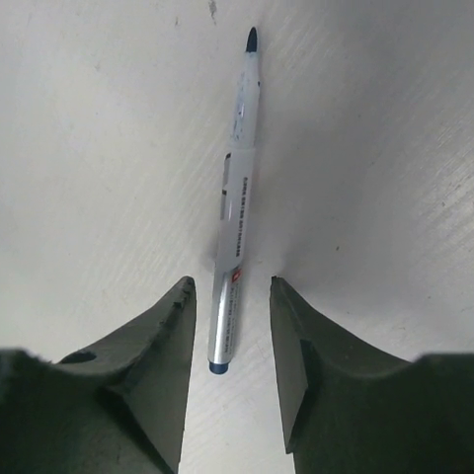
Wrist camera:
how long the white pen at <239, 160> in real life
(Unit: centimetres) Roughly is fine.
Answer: 13
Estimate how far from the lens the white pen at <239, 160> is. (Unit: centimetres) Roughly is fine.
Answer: 13
